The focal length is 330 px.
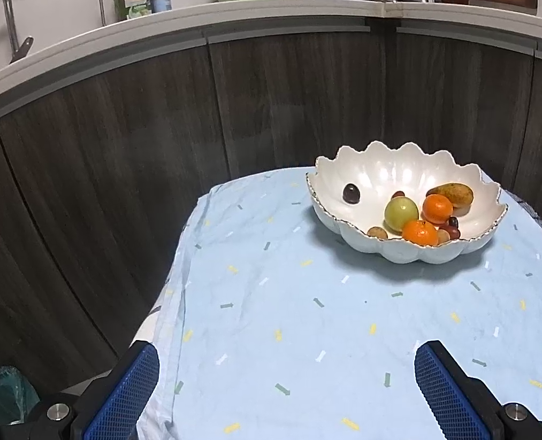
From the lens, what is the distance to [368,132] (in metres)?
0.817

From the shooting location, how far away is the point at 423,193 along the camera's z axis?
19.99 inches

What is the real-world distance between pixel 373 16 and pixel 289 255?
23.86 inches

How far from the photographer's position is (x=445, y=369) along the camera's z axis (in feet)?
0.265

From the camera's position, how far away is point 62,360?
2.082ft

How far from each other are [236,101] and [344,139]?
307mm

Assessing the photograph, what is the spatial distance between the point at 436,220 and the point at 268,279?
0.252 m

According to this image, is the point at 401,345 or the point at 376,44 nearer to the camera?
the point at 401,345

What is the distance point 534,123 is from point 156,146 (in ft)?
2.326

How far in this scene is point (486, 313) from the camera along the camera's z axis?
299 millimetres

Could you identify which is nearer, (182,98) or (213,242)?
(213,242)

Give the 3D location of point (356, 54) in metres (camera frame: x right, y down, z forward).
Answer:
(0.196, -0.395, 0.691)

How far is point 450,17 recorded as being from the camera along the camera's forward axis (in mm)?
499

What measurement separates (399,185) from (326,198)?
146mm

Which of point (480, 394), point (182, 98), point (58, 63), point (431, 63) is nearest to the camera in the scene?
point (480, 394)

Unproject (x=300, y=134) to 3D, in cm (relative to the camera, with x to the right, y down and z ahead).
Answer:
(6.4, -19.1, 71.9)

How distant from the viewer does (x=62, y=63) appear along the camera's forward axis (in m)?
0.402

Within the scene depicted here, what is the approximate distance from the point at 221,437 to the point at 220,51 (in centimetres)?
59.0

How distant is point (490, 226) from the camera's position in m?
0.360

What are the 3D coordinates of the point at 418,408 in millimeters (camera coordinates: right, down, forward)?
(126, 161, 228)

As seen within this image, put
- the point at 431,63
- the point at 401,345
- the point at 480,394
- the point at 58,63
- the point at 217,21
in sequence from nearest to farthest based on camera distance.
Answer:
the point at 480,394 < the point at 401,345 < the point at 58,63 < the point at 217,21 < the point at 431,63

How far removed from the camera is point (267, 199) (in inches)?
21.74

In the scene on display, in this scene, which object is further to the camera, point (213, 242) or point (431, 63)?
point (431, 63)
